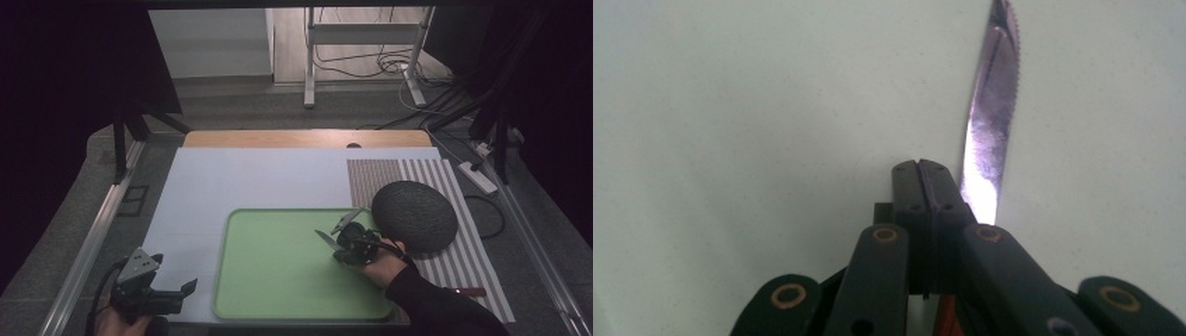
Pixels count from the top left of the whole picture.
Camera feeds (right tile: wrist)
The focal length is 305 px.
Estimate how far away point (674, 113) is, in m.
0.125
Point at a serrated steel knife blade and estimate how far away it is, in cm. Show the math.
Pixel: (986, 131)
Edges: (969, 107), (1013, 114)
Size in the image = √((1013 - 969)² + (114 - 107)²) = 45 px
Physical size ≈ 1.7 cm
Distance from the camera = focal length · physical size / size in the image = 305 · 1.7 / 45 = 11.5 cm
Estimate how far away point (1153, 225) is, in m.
0.105
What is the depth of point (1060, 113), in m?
0.112
